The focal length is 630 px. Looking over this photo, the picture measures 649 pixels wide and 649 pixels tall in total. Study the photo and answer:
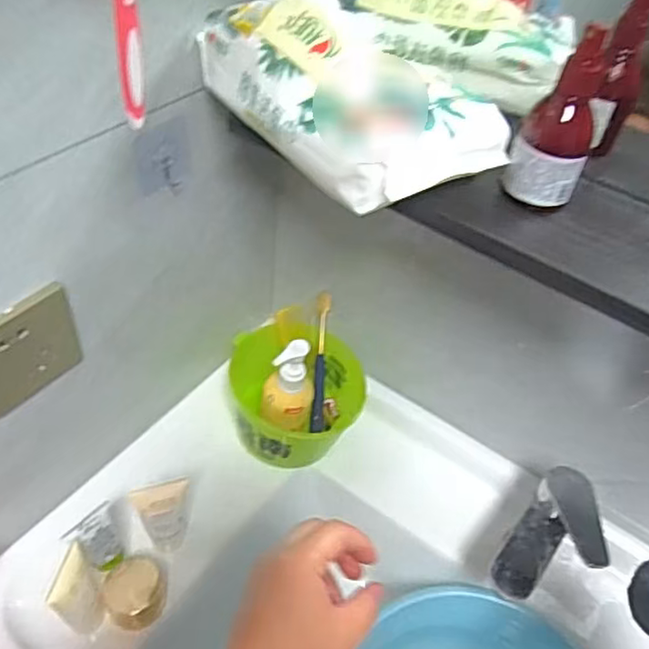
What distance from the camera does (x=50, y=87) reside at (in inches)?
15.72

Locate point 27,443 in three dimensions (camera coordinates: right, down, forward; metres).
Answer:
(-0.255, 0.102, 0.541)

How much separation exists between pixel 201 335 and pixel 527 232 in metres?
0.41

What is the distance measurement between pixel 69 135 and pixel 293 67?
0.16 m

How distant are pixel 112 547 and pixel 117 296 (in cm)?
22.5

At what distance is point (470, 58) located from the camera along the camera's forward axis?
492 mm

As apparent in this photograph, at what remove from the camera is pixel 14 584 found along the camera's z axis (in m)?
0.57

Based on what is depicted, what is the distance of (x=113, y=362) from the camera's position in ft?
1.95

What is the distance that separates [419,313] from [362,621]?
1.263 feet

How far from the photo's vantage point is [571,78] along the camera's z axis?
0.37 meters

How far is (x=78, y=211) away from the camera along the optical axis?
467 mm

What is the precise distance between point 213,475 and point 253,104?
38.6cm

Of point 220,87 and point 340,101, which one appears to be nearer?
point 340,101

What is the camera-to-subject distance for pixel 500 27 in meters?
0.49

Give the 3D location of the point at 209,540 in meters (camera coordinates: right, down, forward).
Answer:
(-0.117, 0.220, 0.640)

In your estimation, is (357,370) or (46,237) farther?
(357,370)

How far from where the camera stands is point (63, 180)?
442 millimetres

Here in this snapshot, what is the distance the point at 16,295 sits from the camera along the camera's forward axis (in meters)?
0.46

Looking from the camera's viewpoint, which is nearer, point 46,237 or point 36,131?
point 36,131

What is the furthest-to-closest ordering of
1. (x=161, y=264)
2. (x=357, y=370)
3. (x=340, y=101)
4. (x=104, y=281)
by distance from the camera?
(x=357, y=370) → (x=161, y=264) → (x=104, y=281) → (x=340, y=101)

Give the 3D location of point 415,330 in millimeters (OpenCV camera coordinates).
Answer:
(103, 7, 706)

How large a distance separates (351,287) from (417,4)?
0.31 m

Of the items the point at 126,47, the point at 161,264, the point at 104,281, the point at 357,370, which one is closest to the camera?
the point at 126,47
